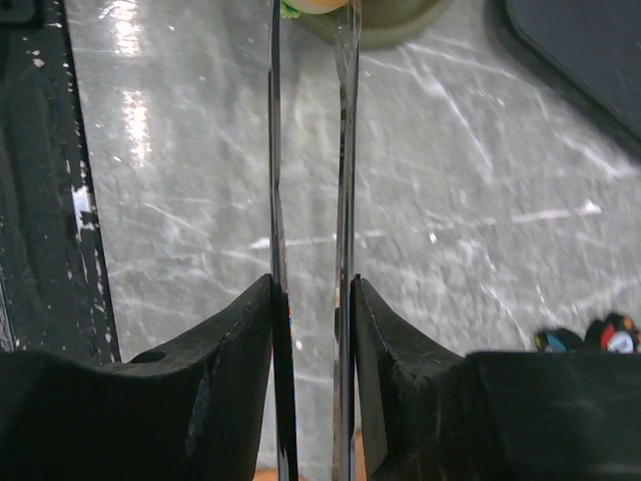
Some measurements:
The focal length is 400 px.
<question>How far back from the lens is point column 584, row 43? Answer in a sentence.</question>
<answer>Point column 584, row 43 is at a depth of 341 millimetres.</answer>
<question>Which is further off, point column 439, row 211 or point column 208, row 167? Answer in a sentence.</question>
<answer>Of the pair point column 439, row 211 and point column 208, row 167, the one farther out is point column 439, row 211.</answer>
<question>How far does point column 206, row 21 lie from the point of view of this shot? Answer in a sentence.</question>
<answer>The distance between the lens and point column 206, row 21 is 275 millimetres.</answer>
<question>How far does point column 124, row 439 lie from the point of view of this shot? Answer in a sentence.</question>
<answer>Seen from the camera, point column 124, row 439 lies at a depth of 49 millimetres.</answer>
<question>How far off is point column 542, row 26 from whoever took this picture? Answer in a sentence.</question>
<answer>Measured from the camera, point column 542, row 26 is 330 millimetres away.</answer>
